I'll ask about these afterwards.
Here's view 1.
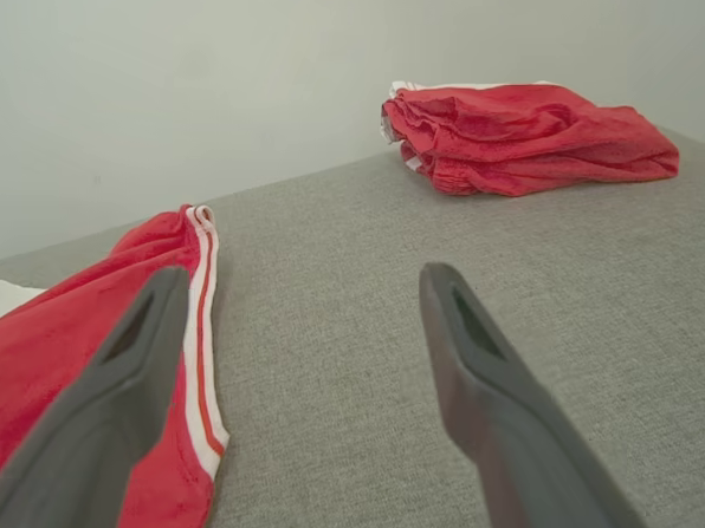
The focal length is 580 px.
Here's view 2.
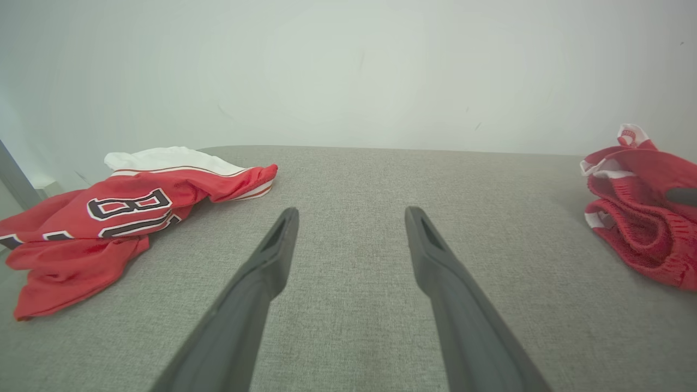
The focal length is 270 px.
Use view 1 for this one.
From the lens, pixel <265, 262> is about 13.8 inches away.
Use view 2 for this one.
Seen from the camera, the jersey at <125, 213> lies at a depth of 9.0 inches.
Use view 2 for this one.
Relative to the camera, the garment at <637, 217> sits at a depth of 8.2 inches.
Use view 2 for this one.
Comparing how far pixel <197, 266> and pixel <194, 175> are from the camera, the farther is pixel <194, 175>.
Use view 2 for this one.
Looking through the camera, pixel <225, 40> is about 20.9 inches away.
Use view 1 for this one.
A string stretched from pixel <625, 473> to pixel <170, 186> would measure 21.3 inches.
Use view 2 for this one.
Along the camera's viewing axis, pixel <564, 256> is 9.2 inches out.
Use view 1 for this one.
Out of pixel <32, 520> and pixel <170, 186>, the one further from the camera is pixel <170, 186>.
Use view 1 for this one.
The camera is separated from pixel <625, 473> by 7.7 inches.
